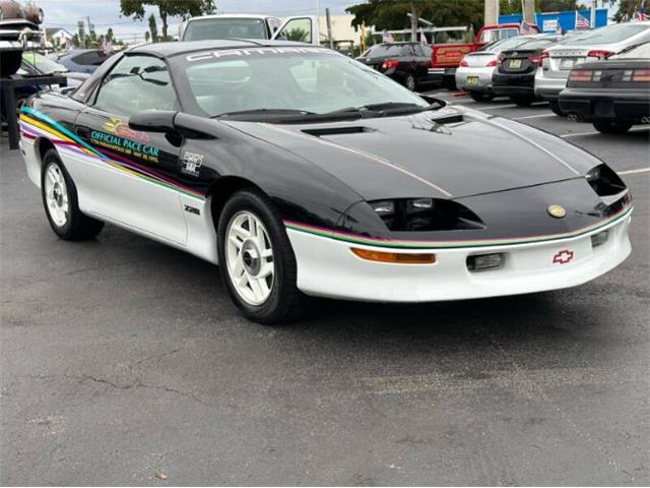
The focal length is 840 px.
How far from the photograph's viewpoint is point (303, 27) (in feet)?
51.0

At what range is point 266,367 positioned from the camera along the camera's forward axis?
3570 millimetres

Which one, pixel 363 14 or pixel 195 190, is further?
pixel 363 14

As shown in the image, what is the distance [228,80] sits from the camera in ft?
15.5

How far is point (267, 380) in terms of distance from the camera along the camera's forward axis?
3.43 metres

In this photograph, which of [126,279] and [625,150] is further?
[625,150]

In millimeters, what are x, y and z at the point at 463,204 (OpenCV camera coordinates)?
(586, -165, 3555)

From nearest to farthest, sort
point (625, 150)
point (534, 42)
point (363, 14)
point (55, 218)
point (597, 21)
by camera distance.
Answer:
point (55, 218) < point (625, 150) < point (534, 42) < point (597, 21) < point (363, 14)

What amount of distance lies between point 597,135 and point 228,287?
7.88m

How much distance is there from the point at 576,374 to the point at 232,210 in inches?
69.2

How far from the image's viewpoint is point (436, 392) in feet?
10.7

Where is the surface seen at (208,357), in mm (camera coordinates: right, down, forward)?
(-514, 500, 3719)

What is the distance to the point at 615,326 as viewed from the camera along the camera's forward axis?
3.92m

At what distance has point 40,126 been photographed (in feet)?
19.6

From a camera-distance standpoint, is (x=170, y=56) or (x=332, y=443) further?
(x=170, y=56)

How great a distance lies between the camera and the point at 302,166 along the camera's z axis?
3.76 metres

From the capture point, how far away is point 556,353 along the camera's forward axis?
3621 mm

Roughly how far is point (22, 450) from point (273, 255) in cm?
140

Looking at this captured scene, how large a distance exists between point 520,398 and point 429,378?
1.27 ft

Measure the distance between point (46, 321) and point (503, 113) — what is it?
1133 centimetres

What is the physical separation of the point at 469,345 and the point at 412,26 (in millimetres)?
44799

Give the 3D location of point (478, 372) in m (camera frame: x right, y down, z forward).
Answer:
(0.63, 0.52, 3.43)

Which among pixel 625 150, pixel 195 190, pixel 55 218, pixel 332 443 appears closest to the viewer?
pixel 332 443
